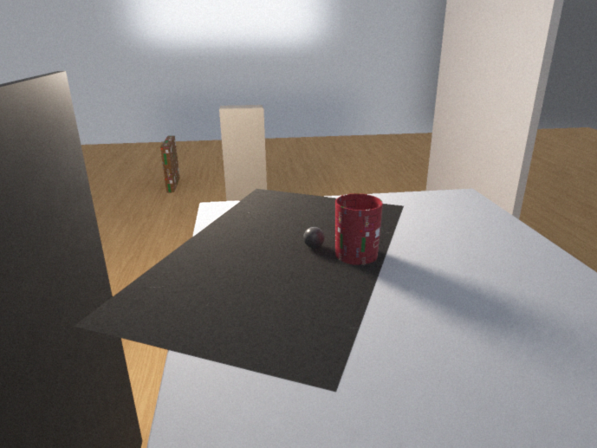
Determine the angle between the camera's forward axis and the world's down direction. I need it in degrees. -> 66
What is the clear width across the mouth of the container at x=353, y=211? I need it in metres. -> 0.084
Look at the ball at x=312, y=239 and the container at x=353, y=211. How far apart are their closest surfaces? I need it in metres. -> 0.026
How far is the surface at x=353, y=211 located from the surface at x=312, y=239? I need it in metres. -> 0.124
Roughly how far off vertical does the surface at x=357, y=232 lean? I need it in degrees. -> 1
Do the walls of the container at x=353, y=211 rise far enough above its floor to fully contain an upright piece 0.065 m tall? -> Yes.
